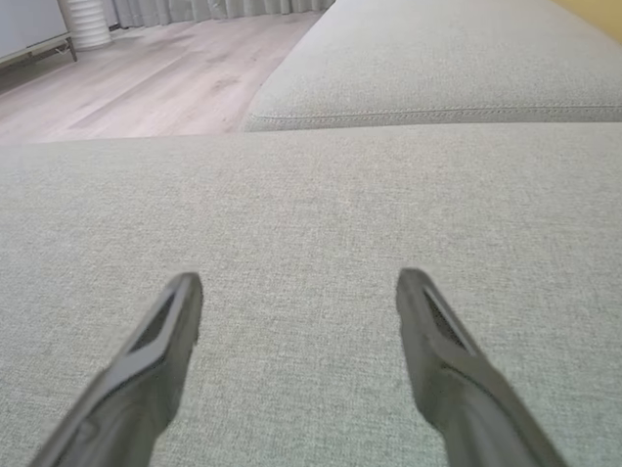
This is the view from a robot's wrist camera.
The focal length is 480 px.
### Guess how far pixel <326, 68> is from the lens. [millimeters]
It's 691 mm away.

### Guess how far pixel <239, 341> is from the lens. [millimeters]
It's 213 mm away.

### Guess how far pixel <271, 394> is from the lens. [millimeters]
It's 190 mm away.

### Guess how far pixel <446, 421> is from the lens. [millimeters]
It's 79 mm away.

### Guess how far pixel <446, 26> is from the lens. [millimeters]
It's 783 mm away.

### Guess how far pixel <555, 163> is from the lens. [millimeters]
It's 331 mm away.

